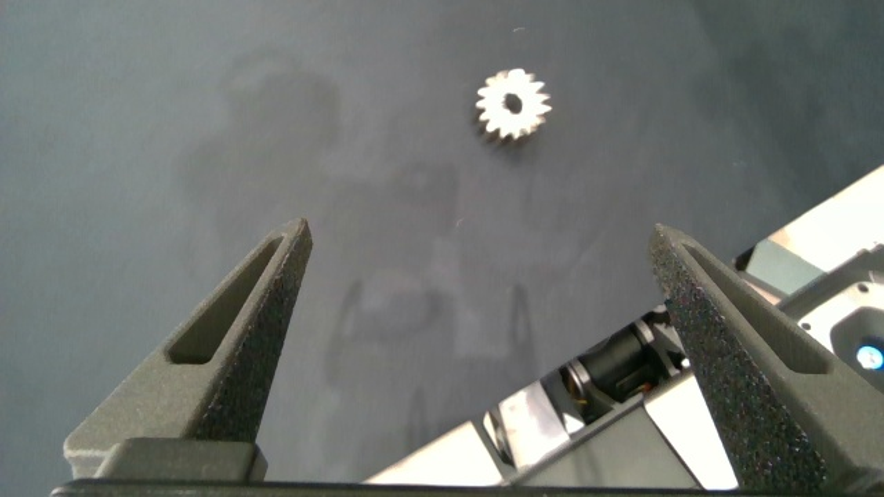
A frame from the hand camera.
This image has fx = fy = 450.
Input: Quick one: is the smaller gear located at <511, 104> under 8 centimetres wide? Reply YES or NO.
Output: YES.
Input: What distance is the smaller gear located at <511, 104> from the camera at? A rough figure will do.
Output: 11 inches.
